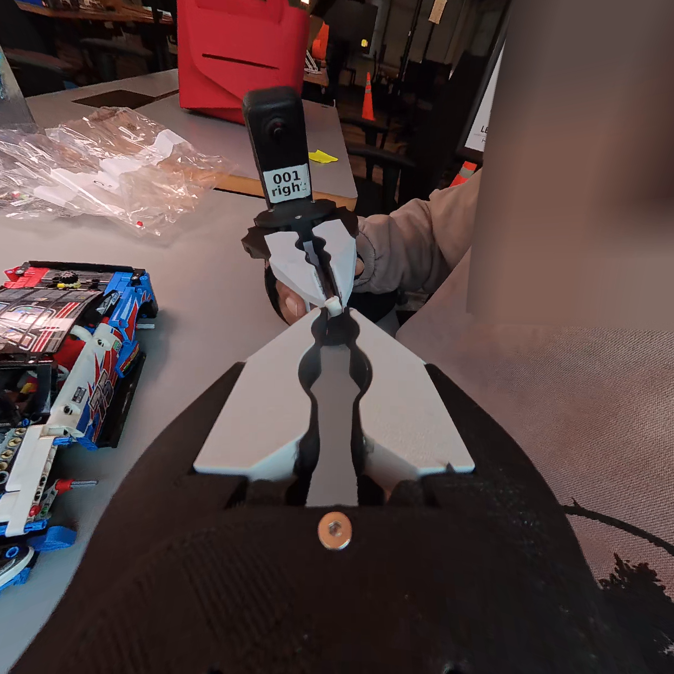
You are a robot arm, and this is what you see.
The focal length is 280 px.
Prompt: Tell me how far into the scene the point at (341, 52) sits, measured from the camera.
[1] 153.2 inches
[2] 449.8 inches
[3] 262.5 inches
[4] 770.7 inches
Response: 1

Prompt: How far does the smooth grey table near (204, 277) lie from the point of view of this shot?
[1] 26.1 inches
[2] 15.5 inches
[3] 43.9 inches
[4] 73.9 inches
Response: 2

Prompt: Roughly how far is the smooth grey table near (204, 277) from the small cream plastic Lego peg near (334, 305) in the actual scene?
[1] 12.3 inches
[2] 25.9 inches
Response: 1

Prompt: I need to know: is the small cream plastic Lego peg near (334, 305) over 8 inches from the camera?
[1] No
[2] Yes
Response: 1

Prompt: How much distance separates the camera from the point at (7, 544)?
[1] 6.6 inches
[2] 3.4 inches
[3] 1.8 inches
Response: 1

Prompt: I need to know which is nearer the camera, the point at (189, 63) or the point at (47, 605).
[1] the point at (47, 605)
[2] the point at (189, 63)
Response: 1

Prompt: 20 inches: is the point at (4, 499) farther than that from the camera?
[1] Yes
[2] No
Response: 2

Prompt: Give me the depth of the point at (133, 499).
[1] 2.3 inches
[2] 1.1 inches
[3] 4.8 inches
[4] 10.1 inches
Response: 1

